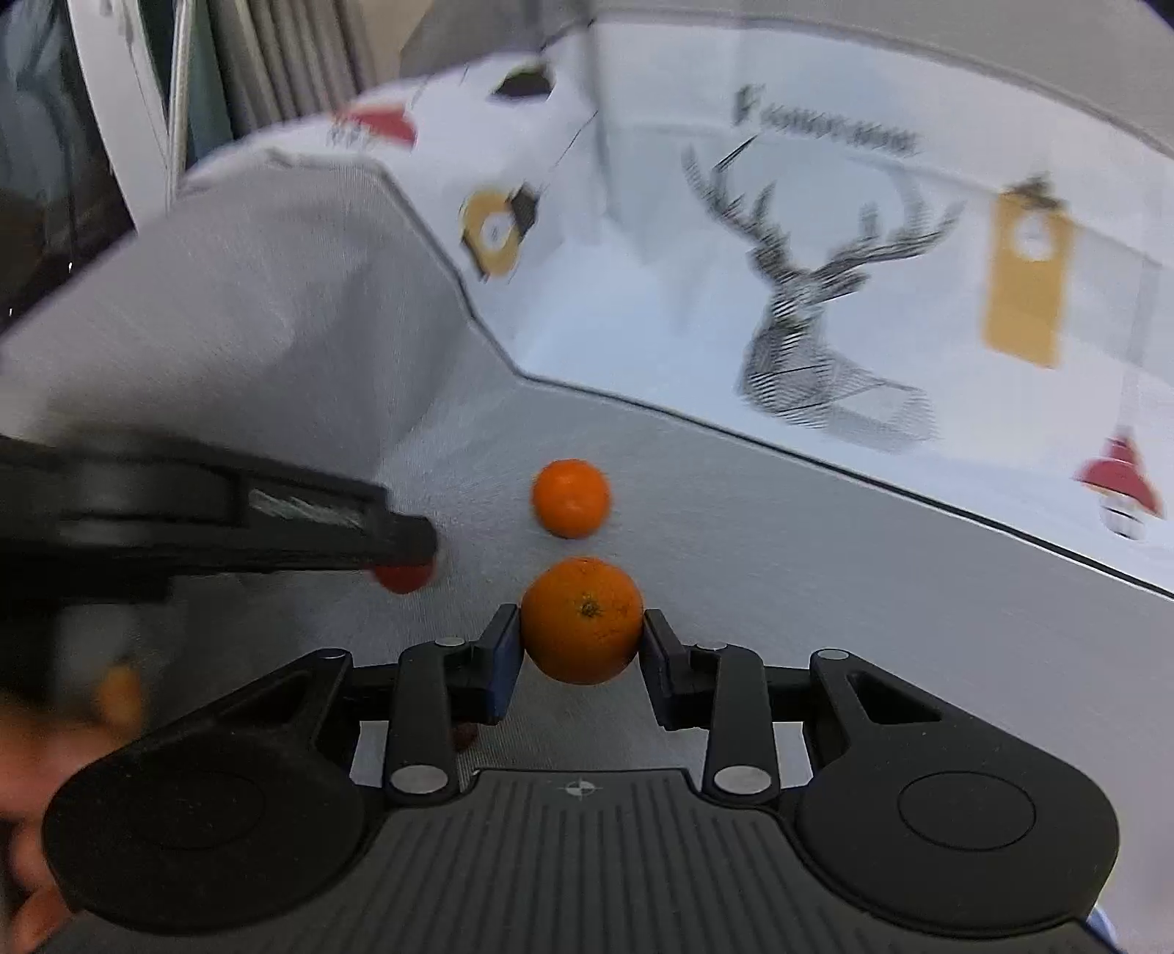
Considering only the small orange at (571, 497) and the big orange at (582, 621), is the small orange at (571, 497) in the background or the foreground? -> The background
If the small orange at (571, 497) is dragged toward the deer drawing at (815, 309), which side of the small orange at (571, 497) leads, left or right? -> Right
Scanning the photo from left to right, which object comes up first: the small orange at (571, 497) or the deer drawing at (815, 309)? -> The small orange
If a torch held at the camera lights two identical objects, which ends up lit more weakly, the big orange at (582, 621) or the deer drawing at (815, 309)? -> The deer drawing
